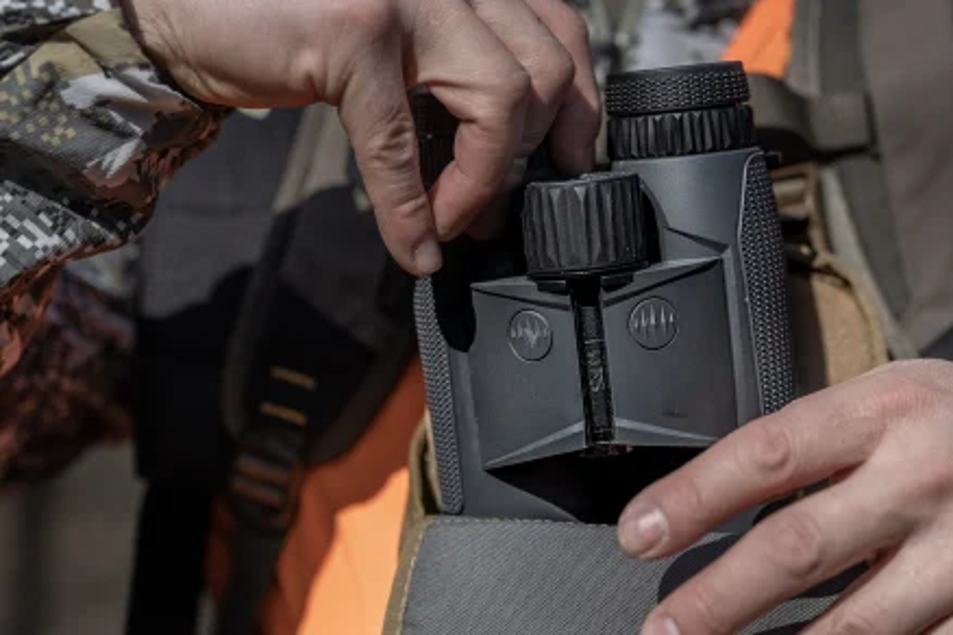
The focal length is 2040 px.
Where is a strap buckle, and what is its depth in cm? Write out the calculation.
Pixel: (266, 472)
Endpoints: (260, 529), (268, 403)
Size in the image = √((268 - 260)² + (529 - 403)²) = 126 px
True size ≈ 4.8 cm
Depth = focal length × true size / size in the image = 2040 × 4.8 / 126 = 77.7 cm
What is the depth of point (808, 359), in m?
0.709
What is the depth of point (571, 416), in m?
0.624
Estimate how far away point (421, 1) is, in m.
0.606
